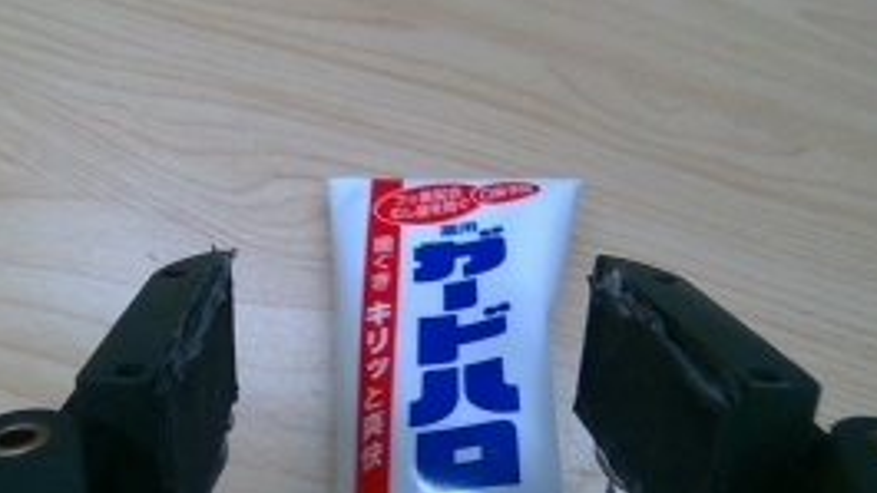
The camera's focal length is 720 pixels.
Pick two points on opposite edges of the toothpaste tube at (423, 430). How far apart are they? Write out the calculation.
True size ≈ 3.9 cm
Edge pixels: (339, 430), (554, 430)
Size in pixels = 554 − 339 = 215 px
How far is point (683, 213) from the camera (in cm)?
19.5
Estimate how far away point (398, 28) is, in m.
0.224
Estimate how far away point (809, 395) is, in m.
0.069
